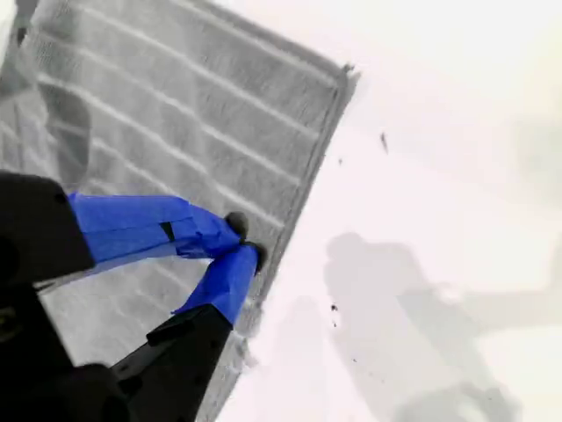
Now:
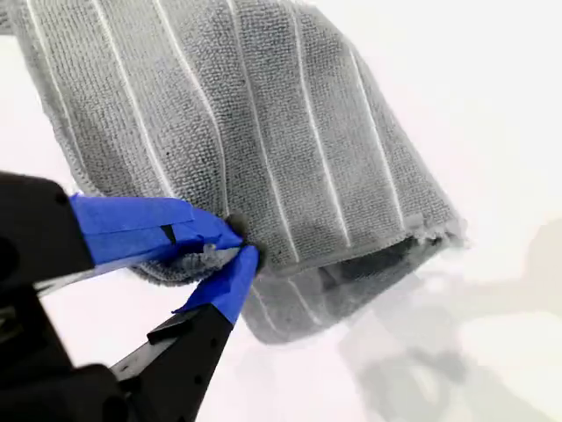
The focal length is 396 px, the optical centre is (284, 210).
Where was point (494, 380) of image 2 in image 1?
out of view
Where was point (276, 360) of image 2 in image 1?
out of view
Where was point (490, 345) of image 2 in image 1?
out of view
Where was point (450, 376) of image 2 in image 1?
out of view
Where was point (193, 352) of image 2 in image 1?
on the gripper
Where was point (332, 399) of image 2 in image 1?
out of view
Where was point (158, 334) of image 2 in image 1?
on the gripper
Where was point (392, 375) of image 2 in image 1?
out of view
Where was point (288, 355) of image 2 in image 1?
out of view
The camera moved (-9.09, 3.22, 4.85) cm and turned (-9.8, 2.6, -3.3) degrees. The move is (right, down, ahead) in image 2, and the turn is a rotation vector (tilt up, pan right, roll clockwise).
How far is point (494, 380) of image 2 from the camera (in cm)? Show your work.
Match in image 1: out of view, so can't triangulate
Depth by eye: about 19.4 cm
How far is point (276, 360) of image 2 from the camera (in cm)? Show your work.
Match in image 1: out of view, so can't triangulate
Depth by eye: about 26.1 cm
